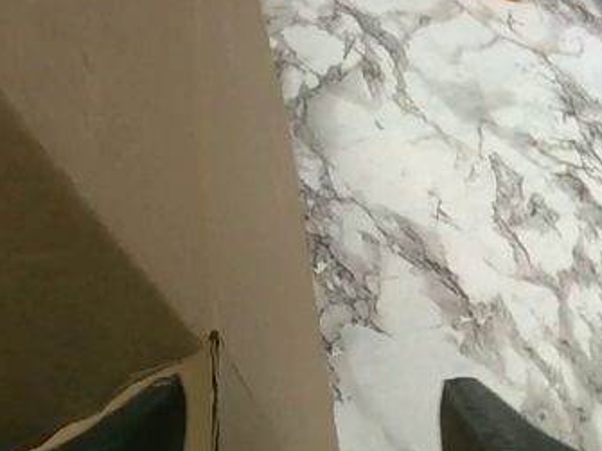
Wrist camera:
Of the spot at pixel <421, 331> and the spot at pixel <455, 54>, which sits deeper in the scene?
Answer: spot at pixel <455, 54>
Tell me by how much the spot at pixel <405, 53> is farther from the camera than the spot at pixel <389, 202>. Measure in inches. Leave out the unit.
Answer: 3.8
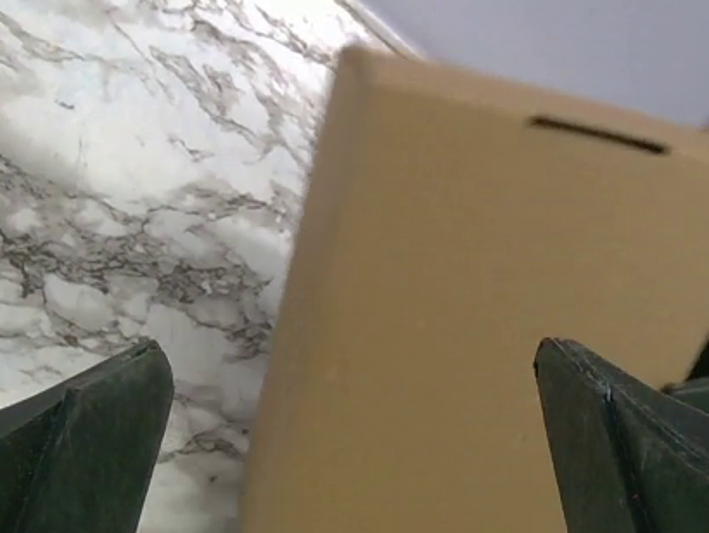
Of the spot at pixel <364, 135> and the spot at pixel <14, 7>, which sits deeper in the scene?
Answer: spot at pixel <14, 7>
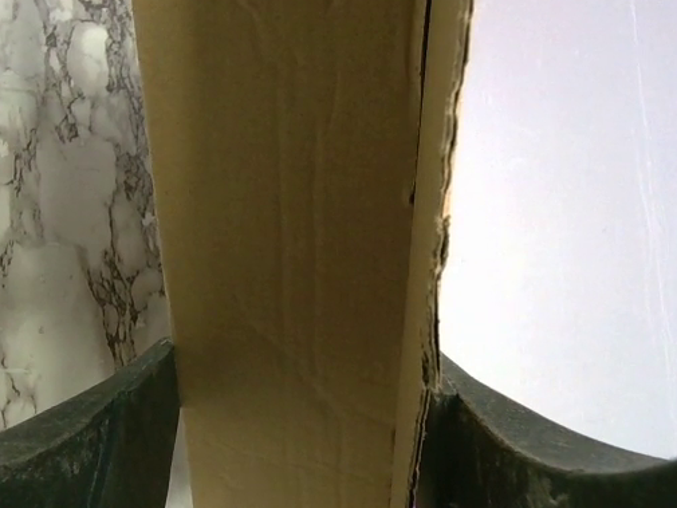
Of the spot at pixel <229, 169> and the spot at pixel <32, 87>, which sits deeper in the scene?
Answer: spot at pixel <32, 87>
